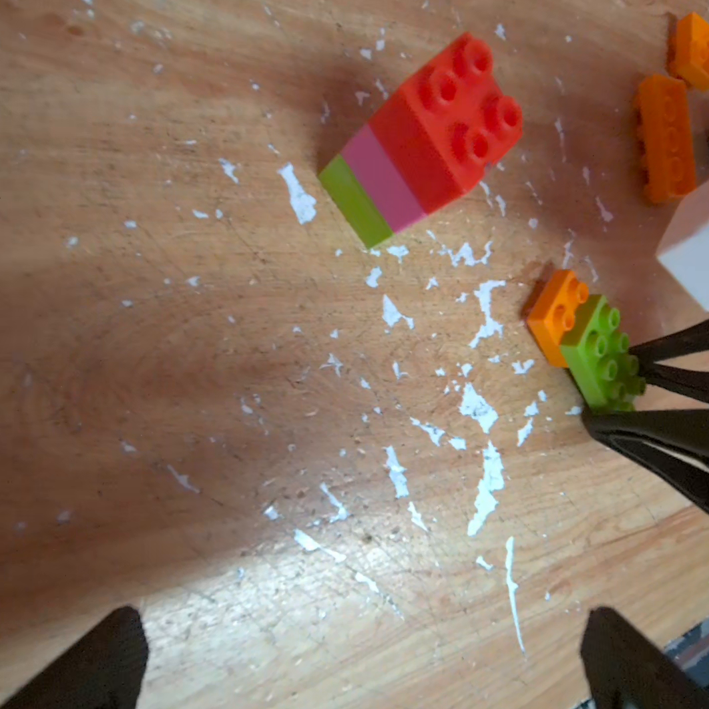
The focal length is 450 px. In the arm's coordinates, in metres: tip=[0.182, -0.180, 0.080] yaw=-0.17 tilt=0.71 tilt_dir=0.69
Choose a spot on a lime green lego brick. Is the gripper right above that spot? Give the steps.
Lime green lego brick: pixel (342, 186)
Where the gripper would land: (265, 543)
Offset right in the image ≈ 0.025 m
Offset up in the image ≈ 0.117 m
Image right, in the arm's axes = (cos(yaw), sin(yaw)) = (cos(-0.17), sin(-0.17)) = (0.986, -0.169)
Image up, in the arm's axes = (-sin(yaw), cos(yaw)) = (0.169, 0.986)
Move = offset right × image right + offset up × image up = 0.025 × (0.986, -0.169) + 0.117 × (0.169, 0.986) = (0.044, 0.111) m
Target = tip + move = (0.182, -0.180) + (0.044, 0.111) = (0.226, -0.069) m
Distance to move = √(0.044² + 0.111²) = 0.119 m
Lined up (within 0.02 m)? 0.119 ≥ 0.02, so no
